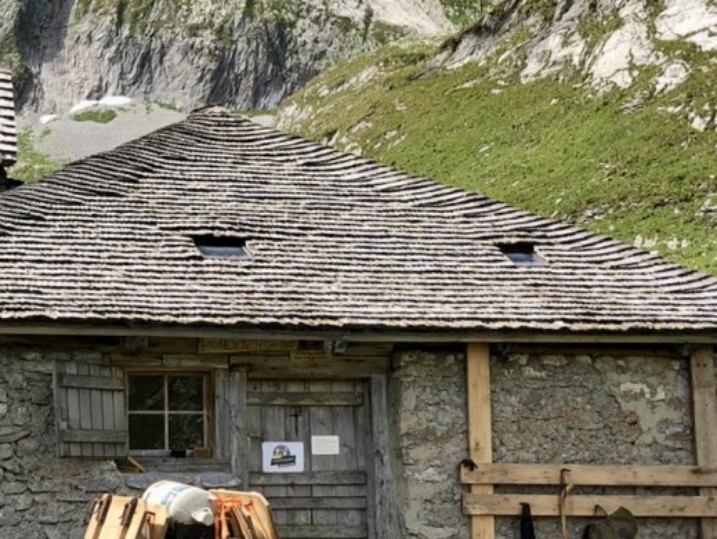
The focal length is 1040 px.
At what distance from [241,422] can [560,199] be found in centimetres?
3014

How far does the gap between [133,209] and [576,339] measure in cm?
467

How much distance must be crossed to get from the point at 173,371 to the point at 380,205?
374cm

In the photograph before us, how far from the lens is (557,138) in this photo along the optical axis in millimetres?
44195

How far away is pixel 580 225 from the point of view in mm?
35675

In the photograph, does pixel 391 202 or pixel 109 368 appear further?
pixel 391 202

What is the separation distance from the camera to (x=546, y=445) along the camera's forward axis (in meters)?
9.73

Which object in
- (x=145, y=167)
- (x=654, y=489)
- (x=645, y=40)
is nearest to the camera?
(x=654, y=489)

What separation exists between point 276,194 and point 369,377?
2931 millimetres

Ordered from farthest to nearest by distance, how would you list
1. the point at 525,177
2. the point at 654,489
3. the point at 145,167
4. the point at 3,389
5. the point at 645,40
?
the point at 645,40
the point at 525,177
the point at 145,167
the point at 654,489
the point at 3,389

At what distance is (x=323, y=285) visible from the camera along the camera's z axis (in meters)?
9.94

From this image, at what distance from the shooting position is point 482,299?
395 inches

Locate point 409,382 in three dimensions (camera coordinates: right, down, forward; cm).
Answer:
(45, 103, 953)

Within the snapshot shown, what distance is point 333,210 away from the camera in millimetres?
11775

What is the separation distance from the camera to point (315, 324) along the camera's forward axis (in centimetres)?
906

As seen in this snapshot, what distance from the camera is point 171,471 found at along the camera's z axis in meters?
8.95

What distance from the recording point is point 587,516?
9.63 metres

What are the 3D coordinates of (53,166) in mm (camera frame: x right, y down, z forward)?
(-20408, -6889, 68408)

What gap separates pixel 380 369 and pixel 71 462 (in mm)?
3043

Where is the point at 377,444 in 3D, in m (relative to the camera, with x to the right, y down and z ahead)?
(0.17, 1.66, 9.85)

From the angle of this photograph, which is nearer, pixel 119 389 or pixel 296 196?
pixel 119 389

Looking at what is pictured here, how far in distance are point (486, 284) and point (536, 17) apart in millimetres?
50805

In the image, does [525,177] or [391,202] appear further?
[525,177]
